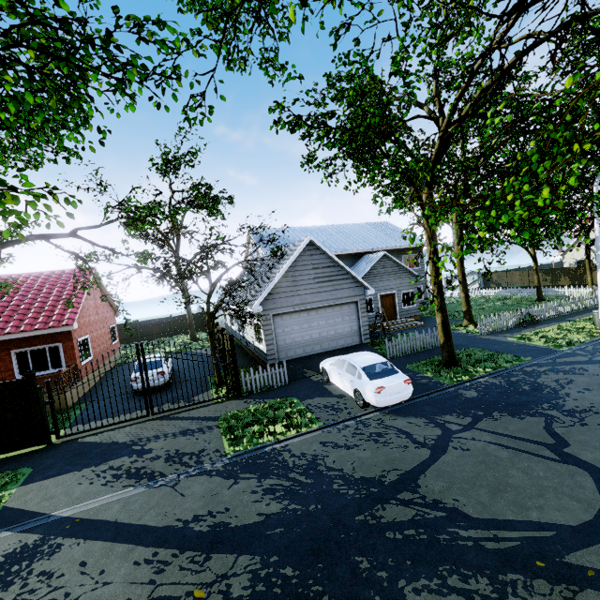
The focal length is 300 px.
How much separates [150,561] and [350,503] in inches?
151

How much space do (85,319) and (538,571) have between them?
20853mm

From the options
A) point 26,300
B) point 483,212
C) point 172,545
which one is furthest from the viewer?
point 26,300

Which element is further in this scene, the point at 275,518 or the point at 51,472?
the point at 51,472

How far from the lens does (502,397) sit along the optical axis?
987cm

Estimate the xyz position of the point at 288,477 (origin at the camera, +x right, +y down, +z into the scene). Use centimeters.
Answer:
(-28, 428, 723)

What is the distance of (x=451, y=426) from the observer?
8.57 meters

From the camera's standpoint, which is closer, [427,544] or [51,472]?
[427,544]

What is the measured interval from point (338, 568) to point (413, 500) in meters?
2.08

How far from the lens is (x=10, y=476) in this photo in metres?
8.57

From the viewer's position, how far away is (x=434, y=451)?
7.51 meters

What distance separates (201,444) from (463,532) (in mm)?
7136

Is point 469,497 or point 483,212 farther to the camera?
point 469,497

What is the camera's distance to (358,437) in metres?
8.61

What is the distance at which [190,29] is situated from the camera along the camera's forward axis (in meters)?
6.21

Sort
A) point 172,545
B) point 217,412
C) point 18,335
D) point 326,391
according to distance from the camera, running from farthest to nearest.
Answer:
point 18,335 > point 326,391 > point 217,412 > point 172,545

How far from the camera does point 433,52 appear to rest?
5375mm

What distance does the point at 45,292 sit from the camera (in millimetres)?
16625

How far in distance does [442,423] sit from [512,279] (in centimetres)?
4343

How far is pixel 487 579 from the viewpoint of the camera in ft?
14.3

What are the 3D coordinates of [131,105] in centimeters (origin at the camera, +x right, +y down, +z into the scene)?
(-258, -298, 459)

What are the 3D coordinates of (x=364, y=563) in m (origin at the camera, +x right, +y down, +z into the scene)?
(1.04, 4.26, 4.84)

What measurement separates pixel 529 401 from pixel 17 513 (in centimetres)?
1424
